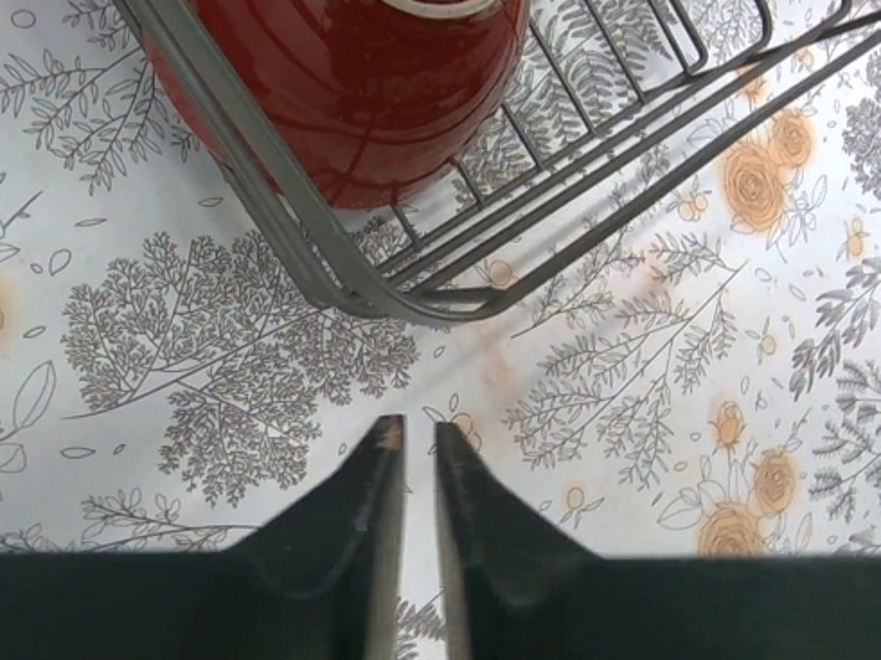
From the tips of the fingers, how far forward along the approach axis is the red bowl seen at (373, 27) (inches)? 3.2
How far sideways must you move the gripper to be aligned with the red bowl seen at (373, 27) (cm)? left 1.1
